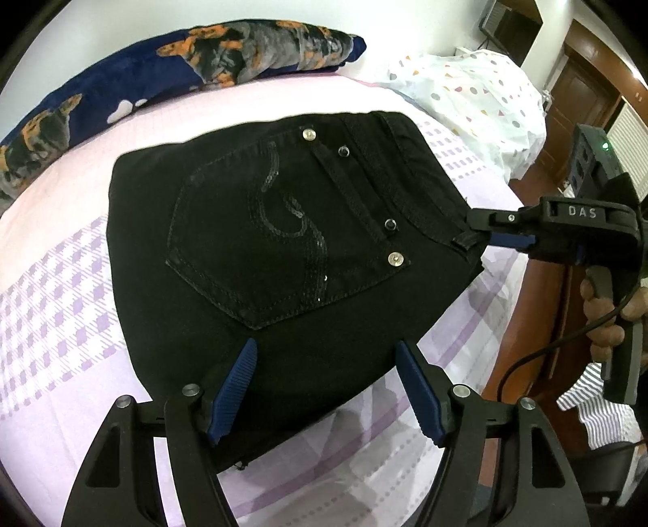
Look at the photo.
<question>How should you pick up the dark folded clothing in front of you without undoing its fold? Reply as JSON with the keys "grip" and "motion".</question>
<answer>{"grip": "pinch all the layers together at one edge", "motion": "lift slowly and keep it level"}</answer>
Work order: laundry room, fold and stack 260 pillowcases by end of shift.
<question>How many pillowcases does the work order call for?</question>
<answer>260 pillowcases</answer>
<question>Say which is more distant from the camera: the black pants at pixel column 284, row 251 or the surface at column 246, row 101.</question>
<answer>The surface at column 246, row 101.</answer>
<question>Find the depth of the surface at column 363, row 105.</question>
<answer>It's about 37.1 centimeters away.</answer>
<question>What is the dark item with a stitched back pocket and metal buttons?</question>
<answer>It is a folded pair of black pants.</answer>
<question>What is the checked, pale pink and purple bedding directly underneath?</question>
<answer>It is underneath the folded black garment.</answer>
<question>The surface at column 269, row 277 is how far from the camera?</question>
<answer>Its depth is about 13.6 centimeters.</answer>
